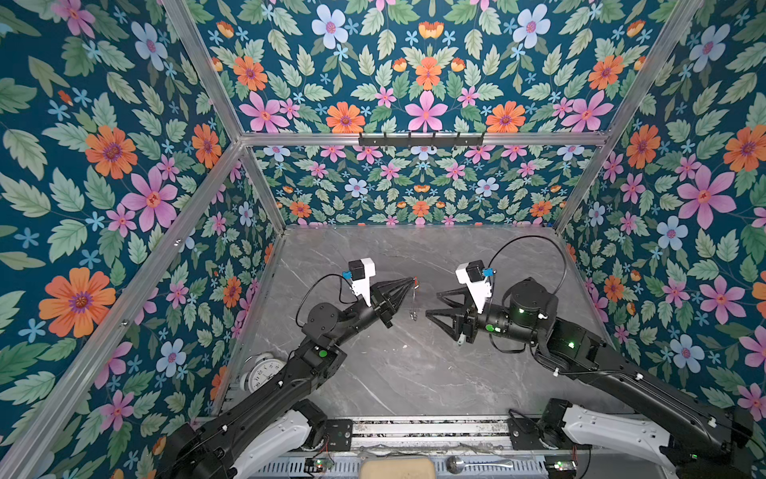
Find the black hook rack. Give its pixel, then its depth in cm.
(435, 141), 94.0 cm
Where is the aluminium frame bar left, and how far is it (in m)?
(136, 300), 0.580 m
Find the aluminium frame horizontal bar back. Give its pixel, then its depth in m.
(247, 140), 0.945 m
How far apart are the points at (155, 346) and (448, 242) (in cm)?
95.2
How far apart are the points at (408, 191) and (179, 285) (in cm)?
77.6
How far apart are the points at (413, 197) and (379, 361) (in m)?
0.624
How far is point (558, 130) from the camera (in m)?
0.945
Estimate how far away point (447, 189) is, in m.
1.131
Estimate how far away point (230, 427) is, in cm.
43.7
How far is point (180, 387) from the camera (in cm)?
73.8
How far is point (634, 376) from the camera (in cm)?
44.2
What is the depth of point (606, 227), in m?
0.993
